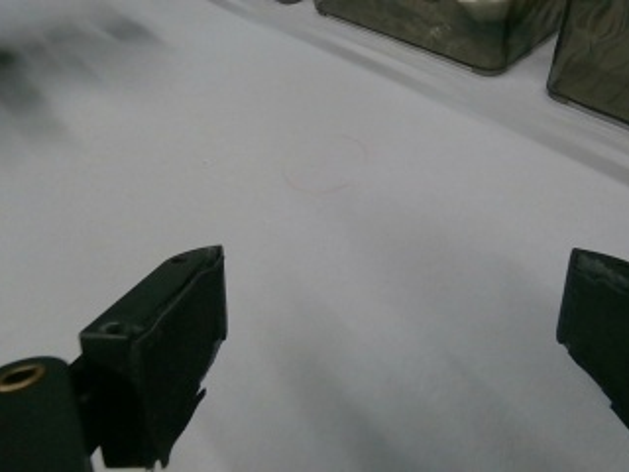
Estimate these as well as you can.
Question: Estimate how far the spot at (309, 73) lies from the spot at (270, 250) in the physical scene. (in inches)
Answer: Around 5 inches.

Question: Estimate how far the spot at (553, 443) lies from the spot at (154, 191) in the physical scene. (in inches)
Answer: Around 7 inches.

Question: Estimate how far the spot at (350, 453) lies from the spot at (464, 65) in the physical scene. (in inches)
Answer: Around 8 inches.

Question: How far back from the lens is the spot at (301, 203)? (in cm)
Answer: Around 18 centimeters.

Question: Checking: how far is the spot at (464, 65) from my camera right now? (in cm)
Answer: Around 22 centimeters.

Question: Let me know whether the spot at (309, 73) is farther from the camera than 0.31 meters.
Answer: No.

